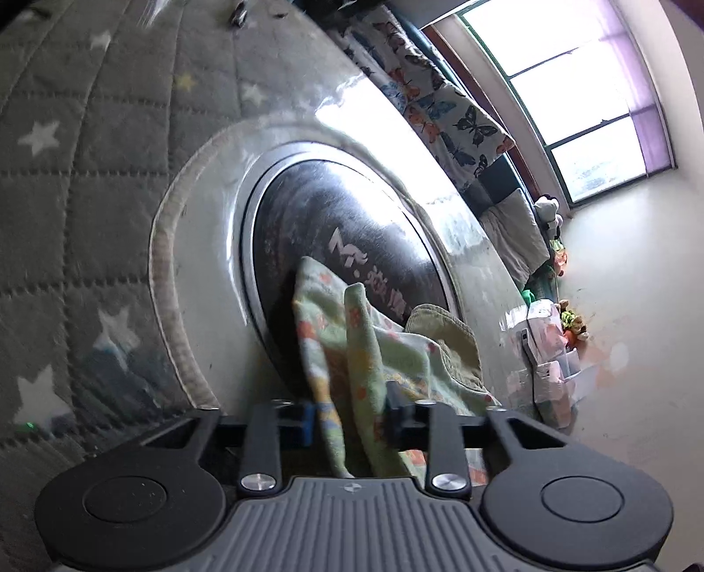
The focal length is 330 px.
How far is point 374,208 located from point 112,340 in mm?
240

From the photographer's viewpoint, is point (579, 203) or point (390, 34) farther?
point (579, 203)

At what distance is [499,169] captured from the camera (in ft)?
5.790

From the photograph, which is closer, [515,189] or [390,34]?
[390,34]

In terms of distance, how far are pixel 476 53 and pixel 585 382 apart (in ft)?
7.967

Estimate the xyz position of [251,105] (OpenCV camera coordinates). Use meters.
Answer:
(-0.077, -0.151, 0.199)

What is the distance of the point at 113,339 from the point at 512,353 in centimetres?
52.1

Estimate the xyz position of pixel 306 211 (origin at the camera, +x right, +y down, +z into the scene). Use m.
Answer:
(-0.033, -0.067, 0.216)

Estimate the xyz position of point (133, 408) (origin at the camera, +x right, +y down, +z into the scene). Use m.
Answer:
(-0.084, 0.038, 0.099)

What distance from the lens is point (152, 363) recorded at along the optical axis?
0.111 m

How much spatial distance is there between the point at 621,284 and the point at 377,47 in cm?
225.7

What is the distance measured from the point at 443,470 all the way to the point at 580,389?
25.87 inches

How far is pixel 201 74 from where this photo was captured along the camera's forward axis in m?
0.167

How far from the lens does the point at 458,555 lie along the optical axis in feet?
0.131

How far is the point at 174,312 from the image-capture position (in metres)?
0.125

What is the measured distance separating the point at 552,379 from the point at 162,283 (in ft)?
2.018

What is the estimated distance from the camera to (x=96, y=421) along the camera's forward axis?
8.6cm

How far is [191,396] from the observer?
0.120 meters

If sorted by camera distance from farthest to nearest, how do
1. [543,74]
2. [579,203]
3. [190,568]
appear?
[579,203] > [543,74] > [190,568]

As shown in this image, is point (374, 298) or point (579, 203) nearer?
point (374, 298)

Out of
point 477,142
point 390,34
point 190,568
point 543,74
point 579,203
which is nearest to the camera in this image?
point 190,568

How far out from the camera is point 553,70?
1.727 meters

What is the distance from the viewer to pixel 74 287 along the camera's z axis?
9.2 cm
